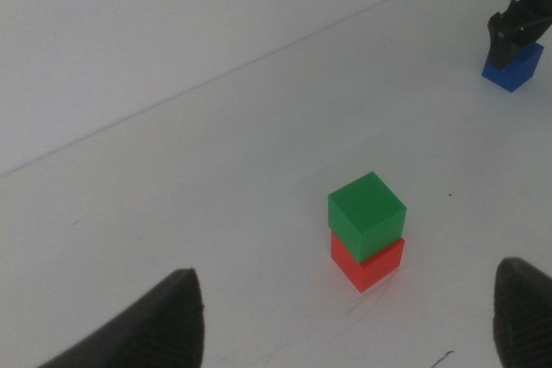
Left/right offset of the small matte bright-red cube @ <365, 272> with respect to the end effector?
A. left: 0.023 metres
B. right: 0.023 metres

B

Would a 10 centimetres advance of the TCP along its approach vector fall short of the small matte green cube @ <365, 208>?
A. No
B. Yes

B

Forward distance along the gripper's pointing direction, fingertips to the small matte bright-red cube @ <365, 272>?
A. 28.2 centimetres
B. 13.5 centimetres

A

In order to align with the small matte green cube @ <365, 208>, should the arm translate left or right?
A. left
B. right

B

